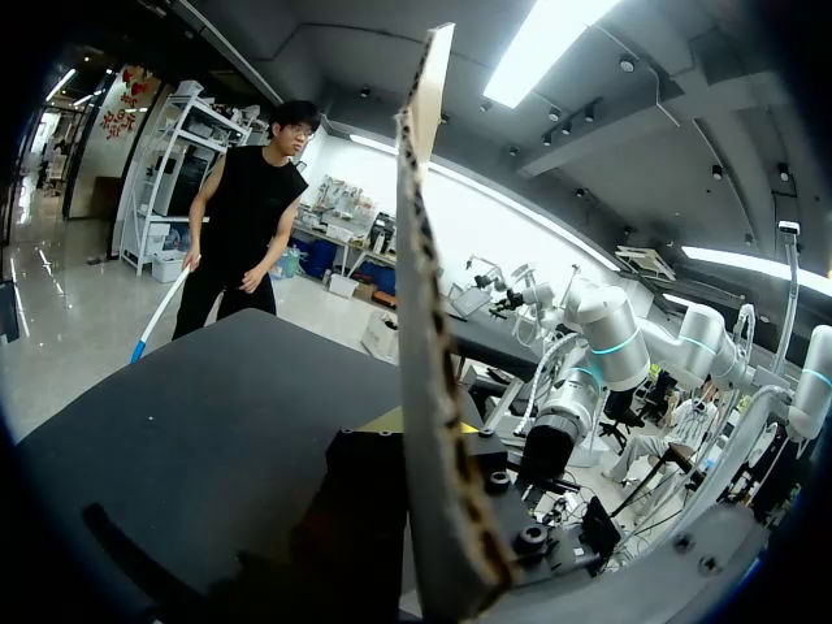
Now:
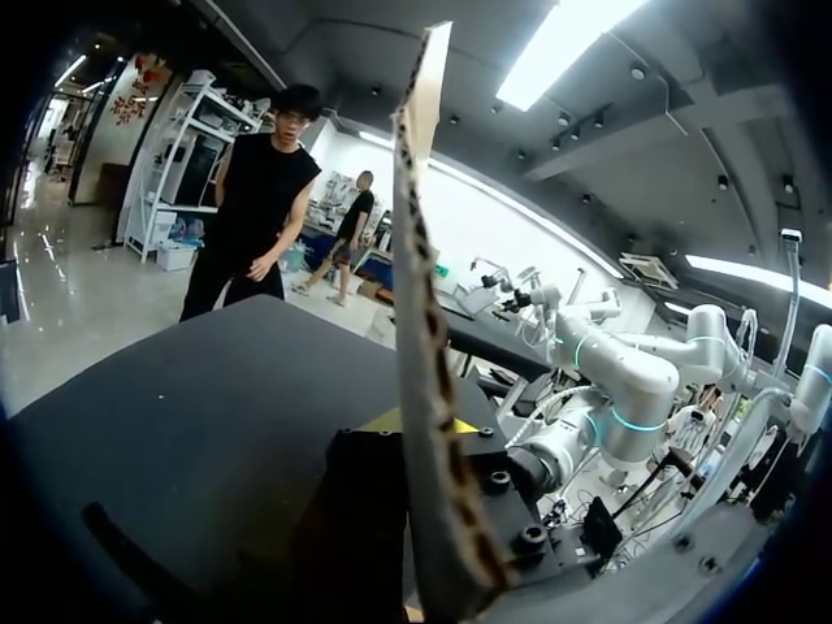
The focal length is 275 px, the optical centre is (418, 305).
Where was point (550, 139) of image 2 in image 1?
[541, 135]
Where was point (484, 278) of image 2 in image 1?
[477, 278]
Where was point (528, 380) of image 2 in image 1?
[523, 379]
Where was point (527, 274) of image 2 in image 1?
[520, 273]
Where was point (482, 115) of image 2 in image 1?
[472, 113]
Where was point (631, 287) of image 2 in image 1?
[628, 280]
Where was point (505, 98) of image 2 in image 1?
[492, 95]
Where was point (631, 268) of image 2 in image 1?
[627, 261]
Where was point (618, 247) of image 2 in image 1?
[613, 240]
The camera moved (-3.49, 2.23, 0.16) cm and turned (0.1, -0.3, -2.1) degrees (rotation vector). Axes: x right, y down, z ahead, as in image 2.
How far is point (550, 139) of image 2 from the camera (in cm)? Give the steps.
In image 1: (541, 135)
Lens distortion: too large to triangulate
Depth ≈ 306.4 cm
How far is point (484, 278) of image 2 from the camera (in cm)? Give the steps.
In image 1: (477, 278)
Lens distortion: small
With the camera's turn undone = (477, 278) rotated by (-0.1, 0.3, 2.1) degrees = (479, 281)
Shift in x = 479 - 484 = -5 px, too small to triangulate
Depth ≈ 216.5 cm
